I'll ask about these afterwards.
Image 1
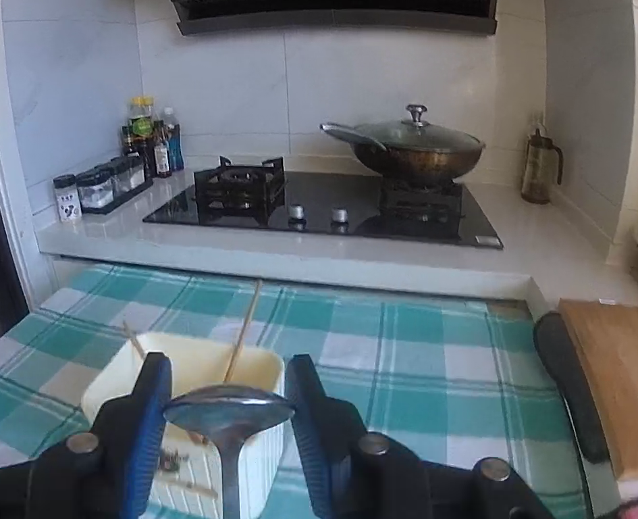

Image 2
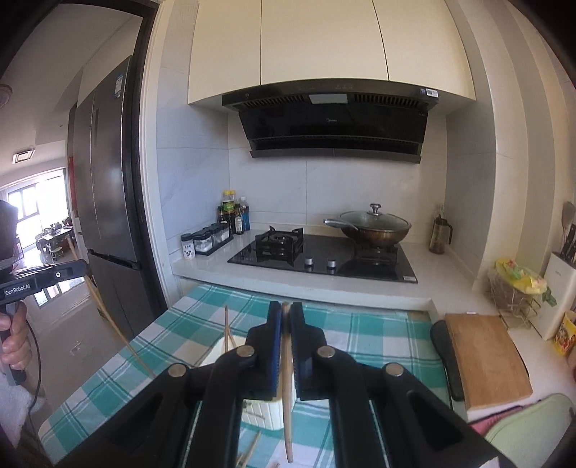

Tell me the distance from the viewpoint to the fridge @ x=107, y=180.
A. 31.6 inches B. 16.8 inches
A
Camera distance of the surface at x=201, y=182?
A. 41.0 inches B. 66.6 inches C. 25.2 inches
A
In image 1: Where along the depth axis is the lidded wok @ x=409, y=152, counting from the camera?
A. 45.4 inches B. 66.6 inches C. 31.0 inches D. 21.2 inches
C
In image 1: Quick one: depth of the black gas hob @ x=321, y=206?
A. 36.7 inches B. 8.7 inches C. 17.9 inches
A
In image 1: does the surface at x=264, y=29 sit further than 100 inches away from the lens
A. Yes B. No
B
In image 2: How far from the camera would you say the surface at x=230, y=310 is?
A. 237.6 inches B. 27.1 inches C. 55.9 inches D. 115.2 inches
B
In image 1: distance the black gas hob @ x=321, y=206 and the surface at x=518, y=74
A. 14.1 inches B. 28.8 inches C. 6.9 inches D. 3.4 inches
B
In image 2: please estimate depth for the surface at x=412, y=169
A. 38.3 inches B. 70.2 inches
A
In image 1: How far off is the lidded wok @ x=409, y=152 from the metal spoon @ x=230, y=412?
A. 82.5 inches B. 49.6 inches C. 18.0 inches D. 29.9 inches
D
